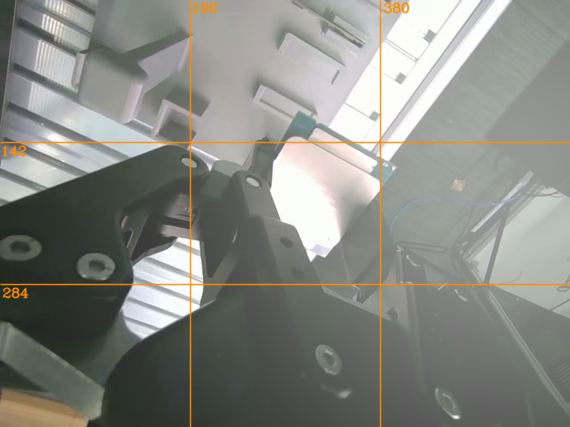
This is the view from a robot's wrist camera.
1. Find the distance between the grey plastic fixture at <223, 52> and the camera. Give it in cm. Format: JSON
{"answer_cm": 29.8}
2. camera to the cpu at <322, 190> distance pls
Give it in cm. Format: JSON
{"answer_cm": 15.0}
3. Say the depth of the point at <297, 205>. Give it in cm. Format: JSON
{"answer_cm": 15.1}
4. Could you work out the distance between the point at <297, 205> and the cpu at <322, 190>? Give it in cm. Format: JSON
{"answer_cm": 1.2}
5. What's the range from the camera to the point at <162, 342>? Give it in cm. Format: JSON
{"answer_cm": 6.2}
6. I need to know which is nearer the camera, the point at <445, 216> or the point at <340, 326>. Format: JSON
{"answer": "point at <340, 326>"}
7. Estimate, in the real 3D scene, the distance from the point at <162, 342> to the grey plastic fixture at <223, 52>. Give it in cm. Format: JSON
{"answer_cm": 28.5}
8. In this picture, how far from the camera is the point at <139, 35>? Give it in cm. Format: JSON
{"answer_cm": 29.1}
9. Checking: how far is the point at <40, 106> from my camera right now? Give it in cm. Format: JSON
{"answer_cm": 32.9}
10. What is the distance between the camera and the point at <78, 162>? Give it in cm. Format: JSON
{"answer_cm": 36.9}
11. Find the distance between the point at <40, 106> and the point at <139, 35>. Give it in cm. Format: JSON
{"answer_cm": 12.5}
